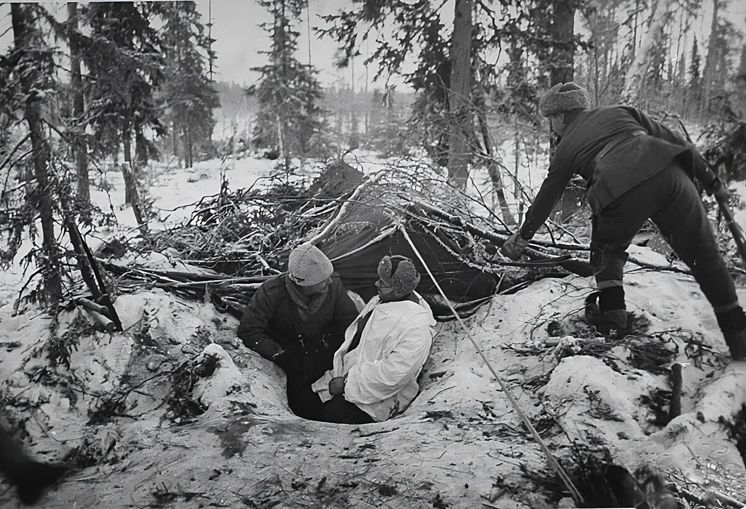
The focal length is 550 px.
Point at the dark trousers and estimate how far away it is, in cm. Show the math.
Location: (672, 226)
Opposite edges: (605, 206), (732, 280)
Size in the image = √((732 − 605)² + (280 − 206)²) = 147 px
Actual size ≈ 70.7 cm
Distance = focal length × actual size ÷ size in the image = 550 × 70.7 ÷ 147 = 264.5 cm
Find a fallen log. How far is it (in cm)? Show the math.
Location: (500, 239)
Opposite edges: (414, 202), (592, 274)
Size in the image = √((592 − 414)² + (274 − 202)²) = 192 px
Actual size ≈ 127.7 cm
Distance = focal length × actual size ÷ size in the image = 550 × 127.7 ÷ 192 = 365.8 cm
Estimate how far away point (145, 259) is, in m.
3.191
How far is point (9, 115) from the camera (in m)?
2.675
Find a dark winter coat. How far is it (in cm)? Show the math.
Location: (610, 158)
Opposite edges: (526, 212), (679, 134)
Size in the image = √((679 − 526)² + (212 − 134)²) = 172 px
Actual size ≈ 82.3 cm
Distance = focal length × actual size ÷ size in the image = 550 × 82.3 ÷ 172 = 263.2 cm
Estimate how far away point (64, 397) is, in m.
2.604
